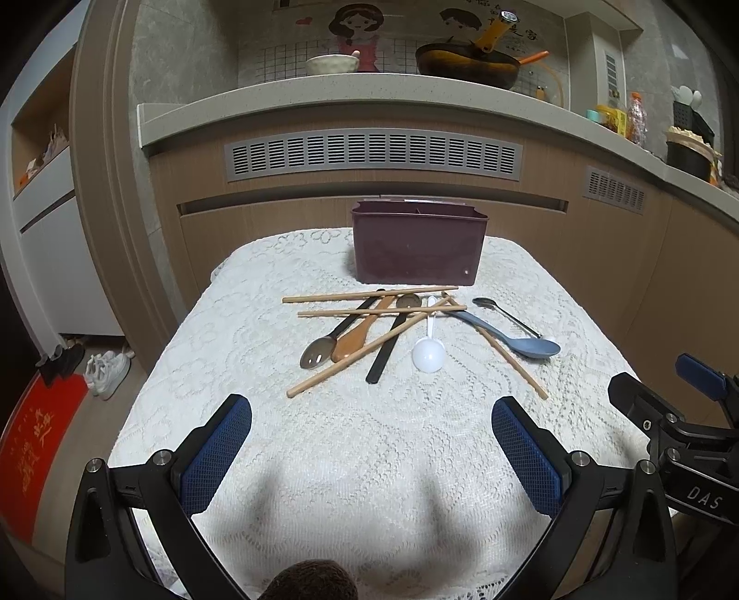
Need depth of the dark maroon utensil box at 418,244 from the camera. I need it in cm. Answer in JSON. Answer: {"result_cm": 37.7}
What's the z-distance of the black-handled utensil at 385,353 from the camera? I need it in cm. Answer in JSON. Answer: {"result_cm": 29.4}
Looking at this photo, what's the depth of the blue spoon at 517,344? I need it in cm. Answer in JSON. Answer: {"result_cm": 29.2}
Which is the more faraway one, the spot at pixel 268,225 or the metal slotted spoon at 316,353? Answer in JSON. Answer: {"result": "spot at pixel 268,225"}
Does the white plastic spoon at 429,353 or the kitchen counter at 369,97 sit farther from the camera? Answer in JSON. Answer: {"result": "kitchen counter"}
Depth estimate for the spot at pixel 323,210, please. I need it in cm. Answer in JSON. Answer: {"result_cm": 53.4}
